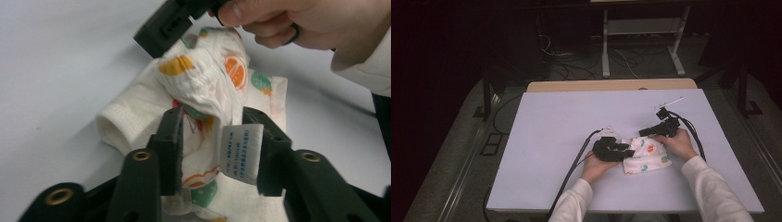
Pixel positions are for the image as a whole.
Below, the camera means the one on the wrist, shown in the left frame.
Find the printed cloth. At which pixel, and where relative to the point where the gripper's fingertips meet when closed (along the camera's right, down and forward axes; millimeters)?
(207,83), offset (-4, -20, -20)

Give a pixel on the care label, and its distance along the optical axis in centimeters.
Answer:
[240,151], 8.0 centimeters

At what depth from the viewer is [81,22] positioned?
0.180m

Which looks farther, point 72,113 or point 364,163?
point 364,163

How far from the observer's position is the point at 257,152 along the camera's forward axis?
0.248ft

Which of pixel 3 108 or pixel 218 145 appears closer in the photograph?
pixel 218 145

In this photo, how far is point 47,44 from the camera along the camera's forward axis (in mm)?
152

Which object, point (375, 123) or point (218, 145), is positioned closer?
point (218, 145)

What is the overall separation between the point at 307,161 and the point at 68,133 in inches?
4.77

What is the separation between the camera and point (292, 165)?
0.068 metres

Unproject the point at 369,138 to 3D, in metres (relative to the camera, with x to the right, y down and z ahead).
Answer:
(0.195, 0.030, 0.223)

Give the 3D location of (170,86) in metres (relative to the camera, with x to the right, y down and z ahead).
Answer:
(-0.012, -0.012, 0.096)

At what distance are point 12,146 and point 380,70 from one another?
27.7cm

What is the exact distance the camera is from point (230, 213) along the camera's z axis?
0.375 ft

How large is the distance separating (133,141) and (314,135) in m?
0.178

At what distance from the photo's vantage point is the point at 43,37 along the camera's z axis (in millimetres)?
155

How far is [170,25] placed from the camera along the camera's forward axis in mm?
145

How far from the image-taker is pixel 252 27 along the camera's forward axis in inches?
7.14
